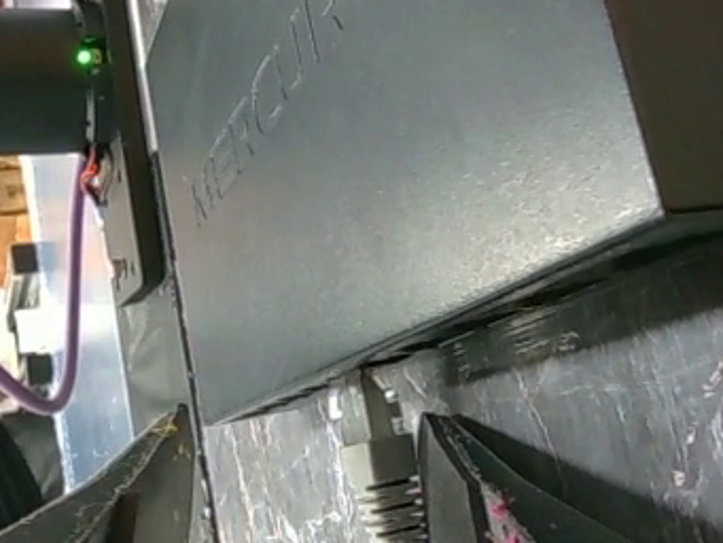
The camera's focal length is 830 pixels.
Prompt: Depth to point x=643, y=418, please. (in mm)
Response: Point x=643, y=418 sits about 107 millimeters away.

Prompt: What's farther from the viewpoint: point x=643, y=126 or point x=675, y=457?
Response: Farther: point x=675, y=457

Prompt: From the camera's point of view, is point x=157, y=391 more than 140 millimeters away? Yes or no?
Response: yes

Prompt: Could you figure out which of point x=666, y=522 and point x=306, y=384 is farther away?
Response: Point x=306, y=384 is farther.

Prompt: From the camera, how far is point x=480, y=486 (mm)?
Response: Point x=480, y=486 sits about 106 millimeters away.

Prompt: Can you measure point x=643, y=126 to point x=480, y=486 (mm)?
Response: It's about 54 millimeters.

